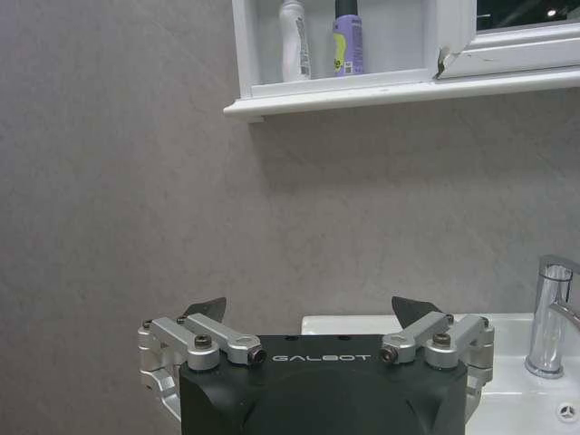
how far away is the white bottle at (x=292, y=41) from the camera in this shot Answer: Along the camera's viewing axis, the white bottle at (x=292, y=41) is 0.514 meters out.
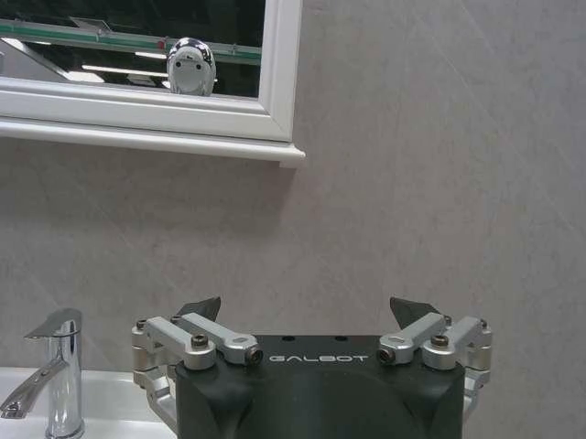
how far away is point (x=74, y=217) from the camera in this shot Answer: Along the camera's viewing axis, point (x=74, y=217) is 0.545 meters out.
